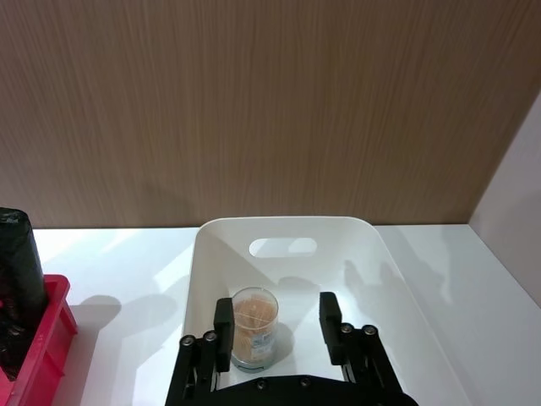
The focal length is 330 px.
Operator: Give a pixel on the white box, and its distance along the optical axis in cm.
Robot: (355, 254), 36.1 centimetres
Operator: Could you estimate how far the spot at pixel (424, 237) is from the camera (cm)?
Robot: 50.6
